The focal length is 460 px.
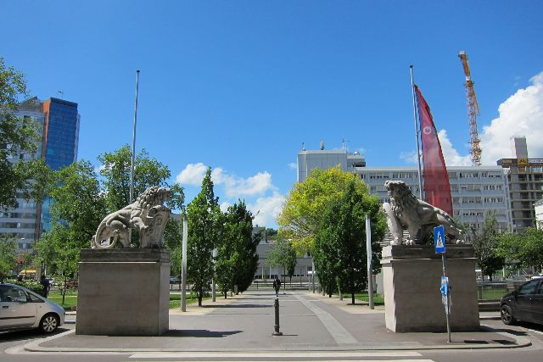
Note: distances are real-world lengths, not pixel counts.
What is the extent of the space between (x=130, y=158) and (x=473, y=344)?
121ft

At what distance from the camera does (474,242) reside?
48812 mm

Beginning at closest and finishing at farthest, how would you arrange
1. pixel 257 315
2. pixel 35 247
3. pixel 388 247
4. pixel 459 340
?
1. pixel 459 340
2. pixel 388 247
3. pixel 257 315
4. pixel 35 247

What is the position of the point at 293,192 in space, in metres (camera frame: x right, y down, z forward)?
(2.45, 1.25, 51.75)

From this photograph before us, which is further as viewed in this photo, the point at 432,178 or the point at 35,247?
the point at 35,247

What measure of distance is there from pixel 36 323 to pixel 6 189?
10.2 metres

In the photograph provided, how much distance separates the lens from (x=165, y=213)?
12969 mm

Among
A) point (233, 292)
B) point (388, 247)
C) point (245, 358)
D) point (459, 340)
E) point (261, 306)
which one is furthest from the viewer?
point (233, 292)

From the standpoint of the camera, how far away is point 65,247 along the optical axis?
3950cm

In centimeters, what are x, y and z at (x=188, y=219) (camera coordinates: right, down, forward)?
(-501, 231, 2772)

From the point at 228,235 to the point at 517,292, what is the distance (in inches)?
745

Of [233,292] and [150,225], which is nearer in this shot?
[150,225]

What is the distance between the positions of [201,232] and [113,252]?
14.9m

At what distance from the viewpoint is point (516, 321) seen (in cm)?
1488

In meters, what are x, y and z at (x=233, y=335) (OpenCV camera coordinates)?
(-1.05, 4.29, 12.73)

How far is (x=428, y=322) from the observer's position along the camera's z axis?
12.5 metres

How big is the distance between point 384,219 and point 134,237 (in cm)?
2180

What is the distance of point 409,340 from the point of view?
36.9ft

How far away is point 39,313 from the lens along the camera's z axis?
1339 cm

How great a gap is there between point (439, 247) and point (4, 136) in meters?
19.6

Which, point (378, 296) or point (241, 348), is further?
point (378, 296)

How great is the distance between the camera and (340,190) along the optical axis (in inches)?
1966

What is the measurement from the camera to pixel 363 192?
158 ft
